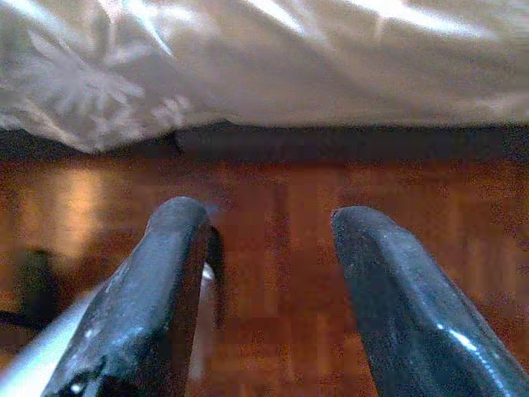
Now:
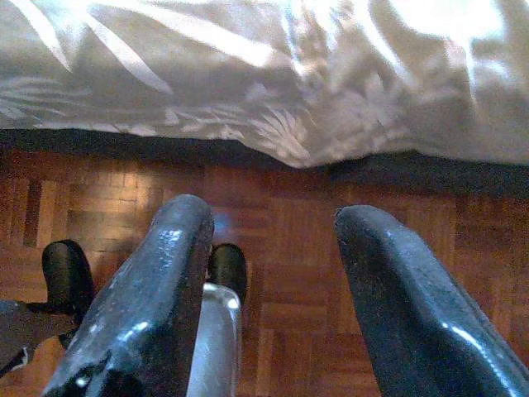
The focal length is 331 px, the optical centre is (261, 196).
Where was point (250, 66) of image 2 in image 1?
out of view
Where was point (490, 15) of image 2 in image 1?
out of view
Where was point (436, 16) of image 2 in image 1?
out of view
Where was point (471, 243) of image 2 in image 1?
hidden
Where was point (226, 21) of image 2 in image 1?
out of view
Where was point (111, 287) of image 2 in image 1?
on the gripper
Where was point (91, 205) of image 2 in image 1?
out of view
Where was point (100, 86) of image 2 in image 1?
out of view
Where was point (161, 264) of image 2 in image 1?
on the gripper
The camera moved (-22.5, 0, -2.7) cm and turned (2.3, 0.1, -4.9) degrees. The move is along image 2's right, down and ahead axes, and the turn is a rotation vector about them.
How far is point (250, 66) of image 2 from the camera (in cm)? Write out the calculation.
Same point in image 1: out of view, so can't triangulate
Depth ~ 25.6 cm
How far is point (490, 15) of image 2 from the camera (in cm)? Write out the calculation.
Same point in image 1: out of view, so can't triangulate
Depth ~ 24.1 cm
